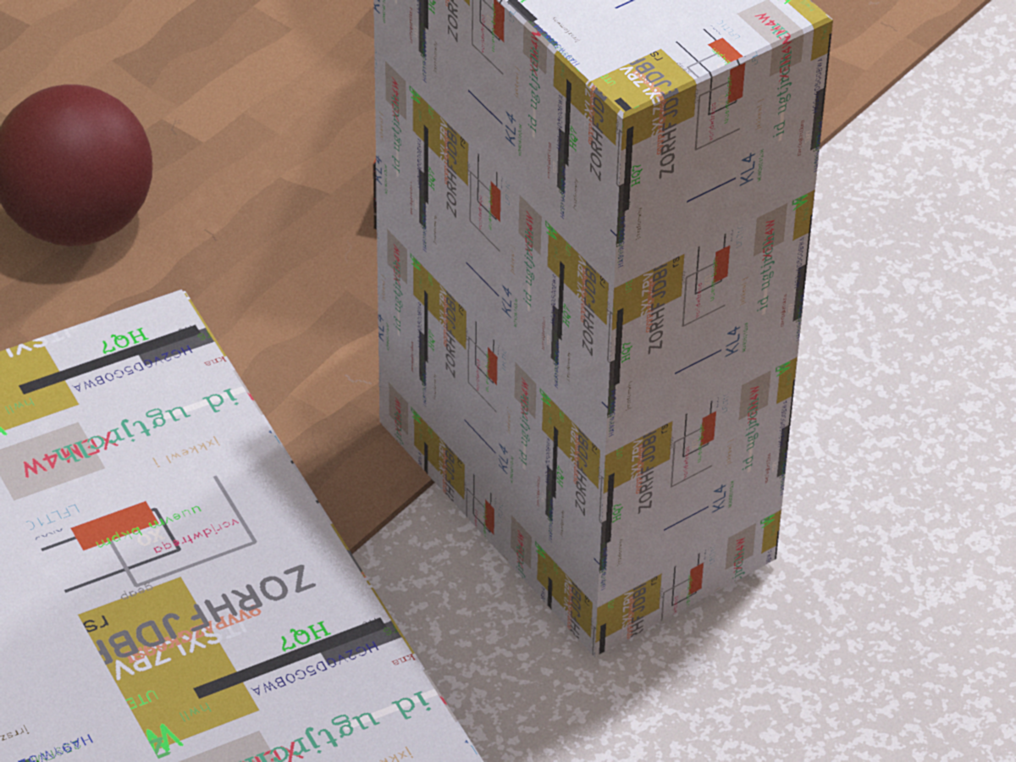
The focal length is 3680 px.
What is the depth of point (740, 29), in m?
0.808
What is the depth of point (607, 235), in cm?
81.8
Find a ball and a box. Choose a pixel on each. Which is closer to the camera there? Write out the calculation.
Ball: pixel (73, 165), depth ≈ 98.8 cm
Box: pixel (599, 281), depth ≈ 83.1 cm
Depths: 83.1 < 98.8
Answer: box
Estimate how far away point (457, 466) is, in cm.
94.3
